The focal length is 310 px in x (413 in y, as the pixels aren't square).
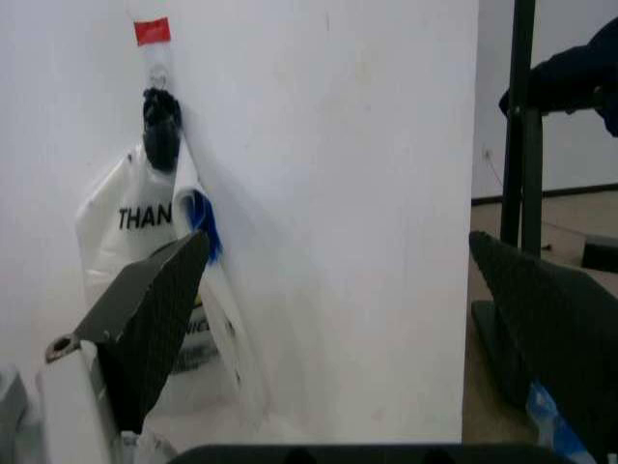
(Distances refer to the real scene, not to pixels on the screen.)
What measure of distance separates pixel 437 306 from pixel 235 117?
44.6 cm

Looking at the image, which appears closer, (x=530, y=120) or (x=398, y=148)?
(x=398, y=148)

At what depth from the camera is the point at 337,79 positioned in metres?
0.518

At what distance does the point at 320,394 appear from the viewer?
59.6 cm

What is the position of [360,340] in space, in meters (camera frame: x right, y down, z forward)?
(0.103, 0.149, 0.585)

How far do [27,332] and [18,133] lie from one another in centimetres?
25.6

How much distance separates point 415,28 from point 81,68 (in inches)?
21.29

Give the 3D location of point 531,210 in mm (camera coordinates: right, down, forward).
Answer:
(631, -51, 865)

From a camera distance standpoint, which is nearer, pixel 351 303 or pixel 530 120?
pixel 351 303

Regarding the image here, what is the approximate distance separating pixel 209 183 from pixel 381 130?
0.990 ft

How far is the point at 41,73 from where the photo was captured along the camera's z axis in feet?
1.605

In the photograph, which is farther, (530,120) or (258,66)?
(530,120)

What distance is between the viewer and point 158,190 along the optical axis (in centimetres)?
50.4

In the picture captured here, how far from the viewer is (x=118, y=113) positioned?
50.5 cm

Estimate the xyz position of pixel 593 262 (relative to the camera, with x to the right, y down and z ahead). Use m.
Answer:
(1.340, 0.097, 1.441)

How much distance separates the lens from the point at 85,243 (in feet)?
1.674

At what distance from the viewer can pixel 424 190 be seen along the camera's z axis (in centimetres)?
55.4

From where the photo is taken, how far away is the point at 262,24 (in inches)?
19.62

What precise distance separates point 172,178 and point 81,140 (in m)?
0.159

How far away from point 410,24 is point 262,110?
0.267 m

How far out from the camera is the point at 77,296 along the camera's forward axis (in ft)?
1.784
